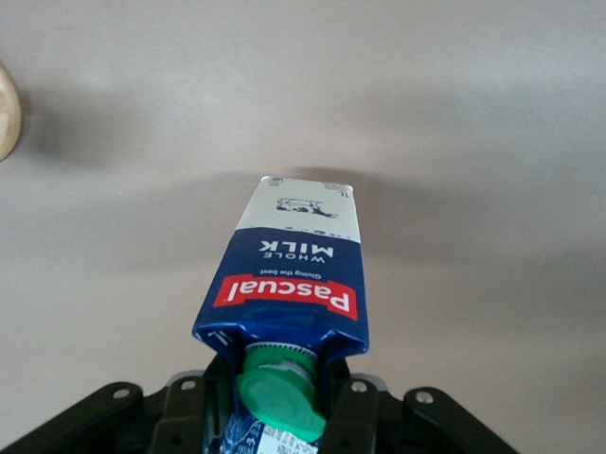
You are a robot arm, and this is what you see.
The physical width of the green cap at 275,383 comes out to 2.7 cm.
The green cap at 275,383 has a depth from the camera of 12.6 cm.
